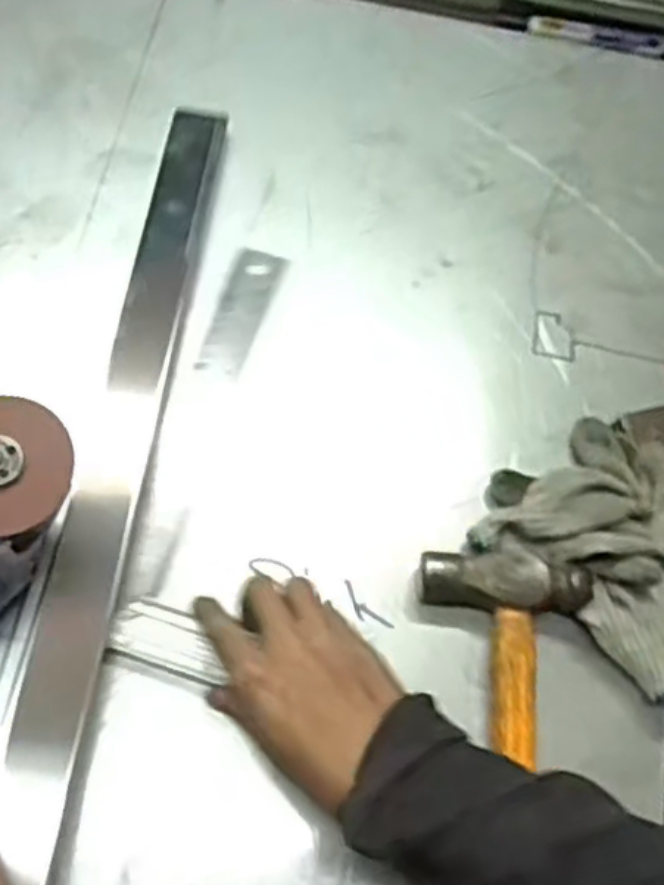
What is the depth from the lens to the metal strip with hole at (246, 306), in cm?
65.6
